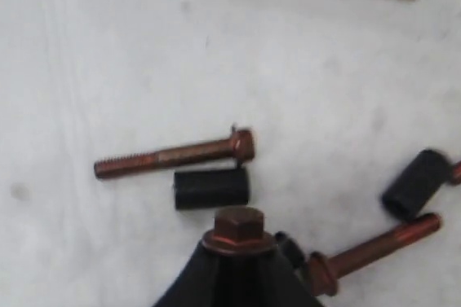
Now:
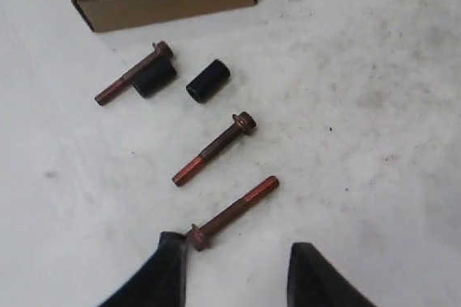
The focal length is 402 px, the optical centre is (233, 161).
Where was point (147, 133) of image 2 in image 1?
[230, 119]
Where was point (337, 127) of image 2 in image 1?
out of view
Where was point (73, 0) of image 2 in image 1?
out of view
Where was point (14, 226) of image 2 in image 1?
out of view
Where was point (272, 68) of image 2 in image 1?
out of view
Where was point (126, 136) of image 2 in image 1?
[191, 110]
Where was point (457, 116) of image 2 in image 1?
out of view
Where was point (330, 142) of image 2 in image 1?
out of view
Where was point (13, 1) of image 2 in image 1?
out of view
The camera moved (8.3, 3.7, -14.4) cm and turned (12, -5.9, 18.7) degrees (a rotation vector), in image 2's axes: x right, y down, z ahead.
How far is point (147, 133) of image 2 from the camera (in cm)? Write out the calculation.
Same point in image 1: (230, 119)
Lens distortion: small
Corrected for the turn = (230, 119) rotated by (-12, 5.9, -18.7) degrees = (271, 199)
Parallax in x = 271 - 147 = 124 px
Pixels from centre = 271 - 233 = 38 px
Depth = (focal length * move right - pixels from centre * move ahead) / parallax = (402 * 8.3 - 38 * (-14.4)) / 124 = (3336.6 - (-547.2)) / 124 = 3883.8 / 124 = 31.3 cm
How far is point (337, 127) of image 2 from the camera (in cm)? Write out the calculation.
Same point in image 1: out of view, so can't triangulate
Depth: about 29.7 cm
